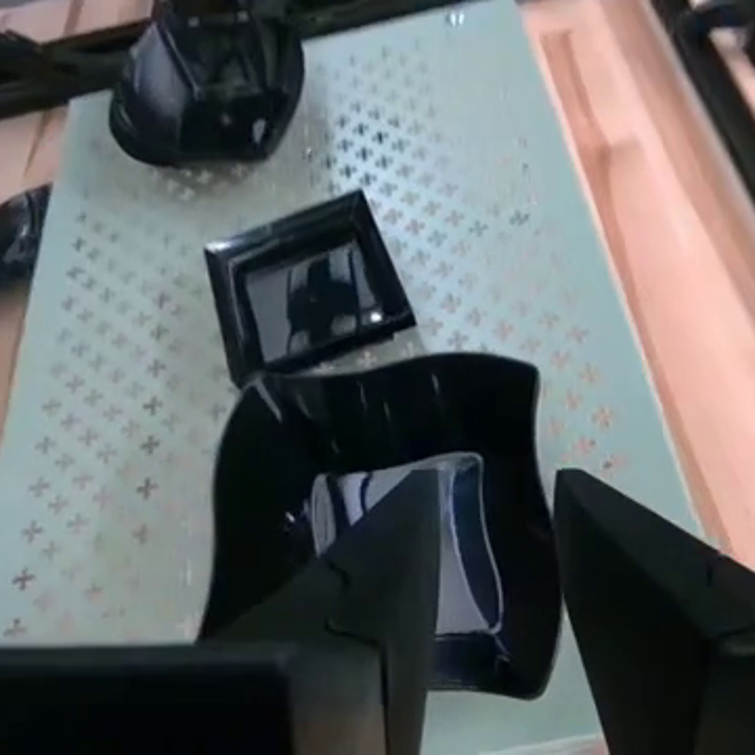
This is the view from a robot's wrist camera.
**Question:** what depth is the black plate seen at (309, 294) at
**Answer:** Looks like 23.4 cm.

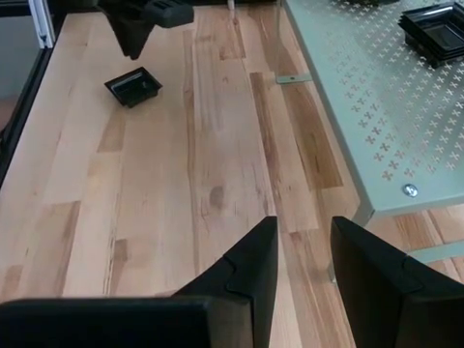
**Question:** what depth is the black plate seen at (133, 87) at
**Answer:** Looks like 45.2 cm.

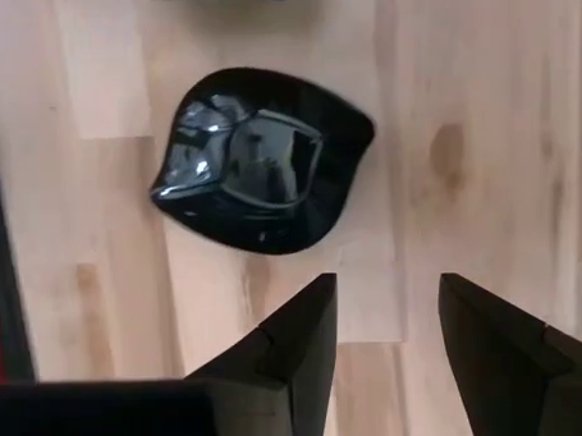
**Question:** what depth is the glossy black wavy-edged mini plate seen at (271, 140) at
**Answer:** Looks like 18.7 cm.

